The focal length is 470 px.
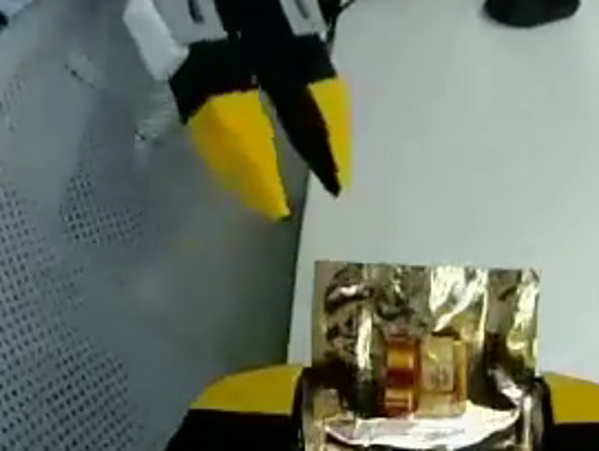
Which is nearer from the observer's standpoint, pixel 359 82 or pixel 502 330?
pixel 502 330

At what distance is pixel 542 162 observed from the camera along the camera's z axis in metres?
0.257

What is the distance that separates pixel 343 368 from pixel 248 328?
0.121m

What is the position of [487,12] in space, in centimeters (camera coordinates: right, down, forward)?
(16.9, -19.7, 37.5)

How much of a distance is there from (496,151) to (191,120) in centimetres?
19.5

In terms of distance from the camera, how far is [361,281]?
0.422 feet

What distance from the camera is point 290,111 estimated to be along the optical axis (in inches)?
7.74

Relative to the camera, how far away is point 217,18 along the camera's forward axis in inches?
6.25

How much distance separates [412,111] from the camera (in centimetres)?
30.5

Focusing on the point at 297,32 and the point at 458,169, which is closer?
the point at 297,32

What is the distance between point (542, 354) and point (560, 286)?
0.130 ft

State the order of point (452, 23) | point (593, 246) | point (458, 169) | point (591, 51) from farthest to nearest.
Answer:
point (452, 23) → point (591, 51) → point (458, 169) → point (593, 246)

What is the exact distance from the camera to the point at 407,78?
0.329 meters

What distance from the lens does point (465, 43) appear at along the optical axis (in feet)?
1.143

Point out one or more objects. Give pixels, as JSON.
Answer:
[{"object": "mesh chair", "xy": [7, 337]}]

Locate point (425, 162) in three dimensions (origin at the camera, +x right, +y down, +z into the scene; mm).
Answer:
(76, -38, 276)

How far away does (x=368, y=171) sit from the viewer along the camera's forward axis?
27.9 cm

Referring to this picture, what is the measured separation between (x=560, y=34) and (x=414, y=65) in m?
0.145
